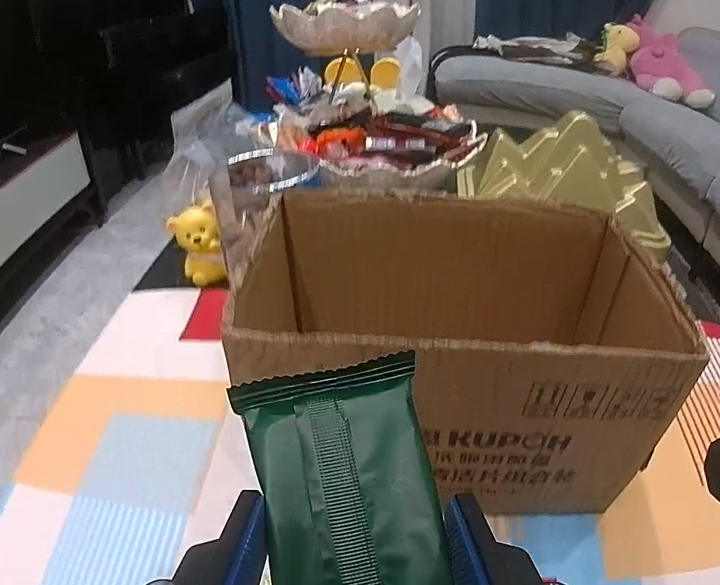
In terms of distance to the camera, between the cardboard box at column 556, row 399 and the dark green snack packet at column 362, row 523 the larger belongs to the cardboard box.
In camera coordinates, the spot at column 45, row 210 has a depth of 130.9 centimeters.
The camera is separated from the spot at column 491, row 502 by 26.4 centimeters.
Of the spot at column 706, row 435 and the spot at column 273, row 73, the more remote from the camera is the spot at column 273, row 73.
